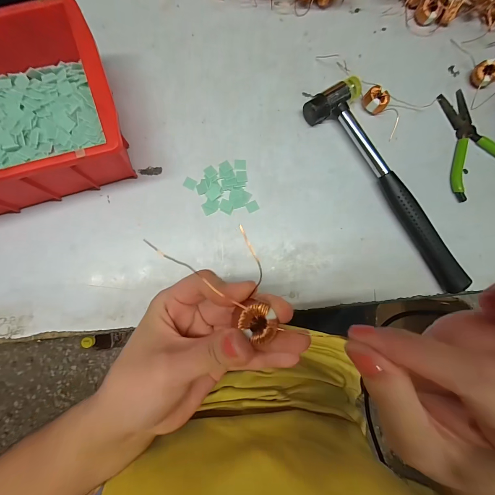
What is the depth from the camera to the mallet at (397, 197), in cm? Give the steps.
Edge pixels: (333, 84), (449, 294)
True span across the line of sight ~ 24.1 cm
Span in pixels = sqrt((449 - 333)**2 + (294 - 84)**2) = 240 px
Focal length ~ 250 px
Distance = focal length * true span / span in pixels = 250 * 24.1 / 240 = 25.1 cm
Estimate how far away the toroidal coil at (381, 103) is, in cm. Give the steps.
Edge pixels: (386, 90), (367, 112)
True span across the line of sight ~ 3.1 cm
Span in pixels = sqrt((386 - 367)**2 + (112 - 90)**2) = 29 px
Distance = focal length * true span / span in pixels = 250 * 3.1 / 29 = 26.7 cm
